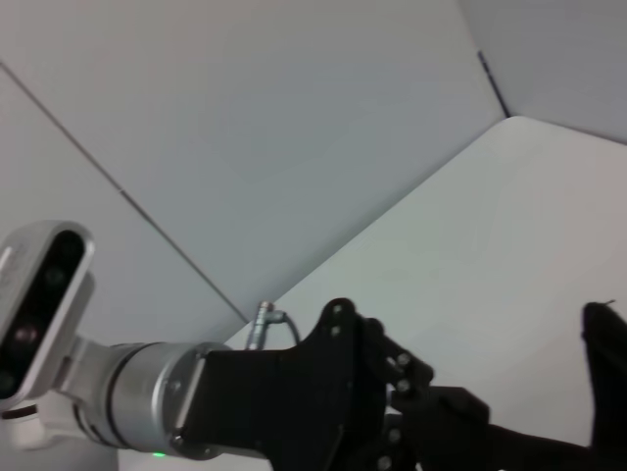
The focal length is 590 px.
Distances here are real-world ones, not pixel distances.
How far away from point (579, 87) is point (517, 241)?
167 mm

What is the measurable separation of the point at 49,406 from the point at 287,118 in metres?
0.41

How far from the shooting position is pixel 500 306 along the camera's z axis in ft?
1.65

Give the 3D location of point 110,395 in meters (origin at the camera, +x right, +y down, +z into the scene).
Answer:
(-0.099, 0.075, 0.281)

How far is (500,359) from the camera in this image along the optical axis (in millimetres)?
464

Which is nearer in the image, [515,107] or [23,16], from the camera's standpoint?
[23,16]

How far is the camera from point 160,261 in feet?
2.17

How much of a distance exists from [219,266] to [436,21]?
36.9 centimetres

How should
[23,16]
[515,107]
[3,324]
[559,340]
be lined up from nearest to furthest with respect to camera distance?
1. [3,324]
2. [559,340]
3. [23,16]
4. [515,107]

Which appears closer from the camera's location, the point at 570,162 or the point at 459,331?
the point at 459,331

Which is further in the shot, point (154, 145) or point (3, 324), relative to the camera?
point (154, 145)

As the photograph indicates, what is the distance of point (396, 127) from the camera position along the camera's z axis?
2.285 feet

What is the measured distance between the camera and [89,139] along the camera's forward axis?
588 mm

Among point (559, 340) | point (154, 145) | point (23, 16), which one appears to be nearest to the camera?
point (559, 340)

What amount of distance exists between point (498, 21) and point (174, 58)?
332mm

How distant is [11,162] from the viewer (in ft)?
1.88

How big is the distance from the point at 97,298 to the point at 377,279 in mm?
306

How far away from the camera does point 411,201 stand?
0.69 m

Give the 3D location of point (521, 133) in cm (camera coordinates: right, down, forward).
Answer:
(22.7, -11.6, 67.5)

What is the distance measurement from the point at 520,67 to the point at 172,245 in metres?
0.42

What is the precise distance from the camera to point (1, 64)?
539mm

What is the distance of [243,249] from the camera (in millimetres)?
688

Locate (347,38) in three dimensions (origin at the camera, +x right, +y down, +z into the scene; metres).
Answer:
(0.029, -0.212, 0.639)
